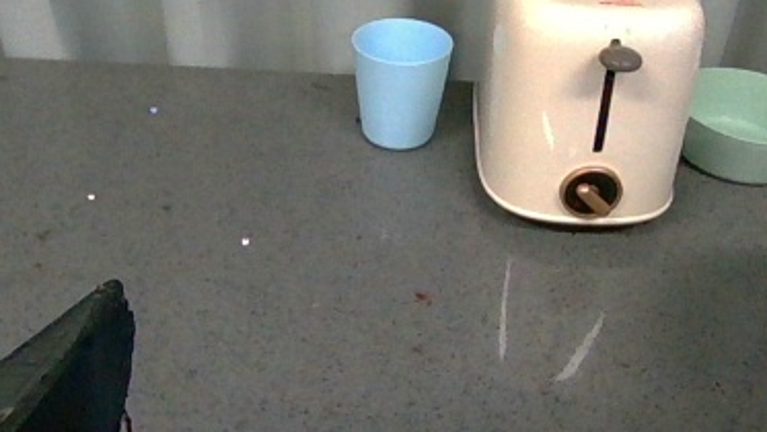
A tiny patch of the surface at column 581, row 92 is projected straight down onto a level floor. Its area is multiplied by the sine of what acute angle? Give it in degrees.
1 deg

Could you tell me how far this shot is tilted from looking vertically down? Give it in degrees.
53 deg

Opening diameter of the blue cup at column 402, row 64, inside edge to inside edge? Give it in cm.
7 cm

